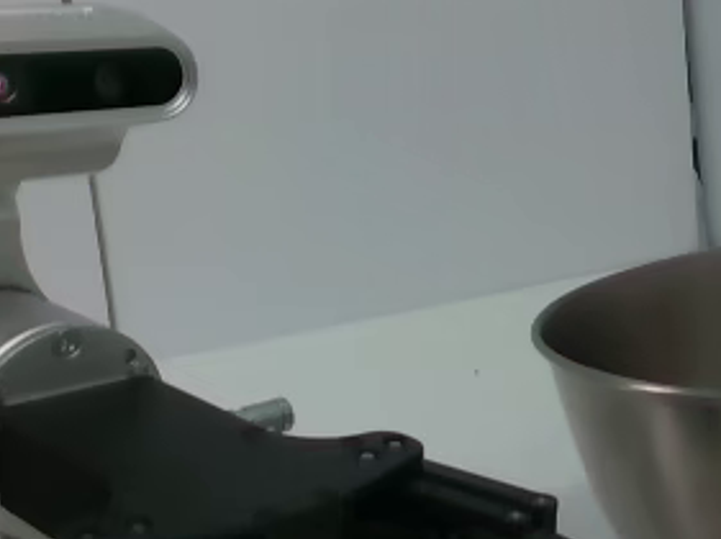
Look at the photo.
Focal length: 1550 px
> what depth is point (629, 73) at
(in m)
Around 1.05 m.
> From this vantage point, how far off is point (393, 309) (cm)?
About 99 cm.
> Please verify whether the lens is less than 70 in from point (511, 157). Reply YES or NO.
YES.
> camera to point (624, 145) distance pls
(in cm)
That's 105 cm.
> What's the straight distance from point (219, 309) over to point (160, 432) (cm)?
Approximately 57 cm.
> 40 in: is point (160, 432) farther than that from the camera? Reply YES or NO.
NO.
